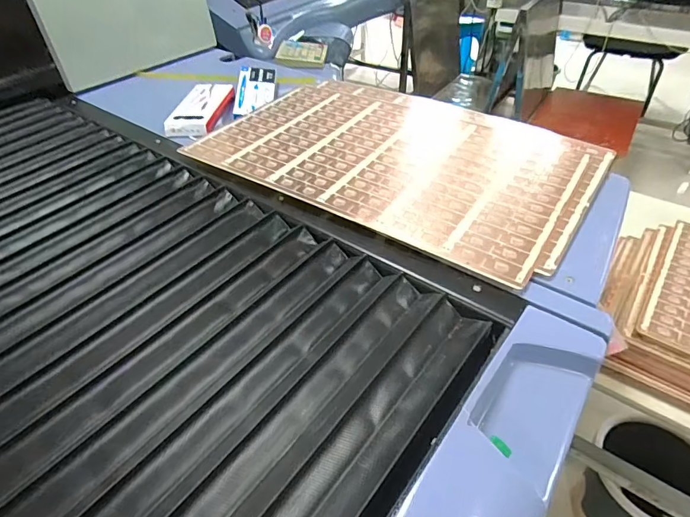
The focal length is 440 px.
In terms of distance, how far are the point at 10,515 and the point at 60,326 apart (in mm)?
176

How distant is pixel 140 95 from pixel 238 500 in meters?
0.869

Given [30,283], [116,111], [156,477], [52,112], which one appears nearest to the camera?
[156,477]

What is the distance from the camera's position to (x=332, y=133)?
26.73 inches

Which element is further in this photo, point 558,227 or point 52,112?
point 52,112

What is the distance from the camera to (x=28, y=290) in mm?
480

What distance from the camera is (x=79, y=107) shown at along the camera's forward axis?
83.8cm

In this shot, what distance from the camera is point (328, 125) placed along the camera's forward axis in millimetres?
700

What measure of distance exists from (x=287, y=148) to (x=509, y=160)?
313mm

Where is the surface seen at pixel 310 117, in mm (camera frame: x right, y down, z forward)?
(-56, -231, 725)

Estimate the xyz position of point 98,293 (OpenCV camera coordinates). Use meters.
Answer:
(-0.257, 0.037, 0.462)

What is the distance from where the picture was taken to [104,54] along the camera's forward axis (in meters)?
0.881

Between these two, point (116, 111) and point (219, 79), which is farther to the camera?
point (219, 79)

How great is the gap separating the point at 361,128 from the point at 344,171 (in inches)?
4.89

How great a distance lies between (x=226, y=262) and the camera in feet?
1.691

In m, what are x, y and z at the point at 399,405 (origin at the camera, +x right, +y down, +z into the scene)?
(0.047, 0.127, 0.383)

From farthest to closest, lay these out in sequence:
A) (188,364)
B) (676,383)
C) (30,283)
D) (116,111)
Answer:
(116,111) > (676,383) > (30,283) > (188,364)

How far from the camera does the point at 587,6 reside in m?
2.031

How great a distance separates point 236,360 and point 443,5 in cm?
242.5

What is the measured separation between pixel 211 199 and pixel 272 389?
0.960 ft

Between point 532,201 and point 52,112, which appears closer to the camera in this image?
point 532,201

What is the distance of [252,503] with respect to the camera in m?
0.332

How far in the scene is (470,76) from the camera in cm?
253.2
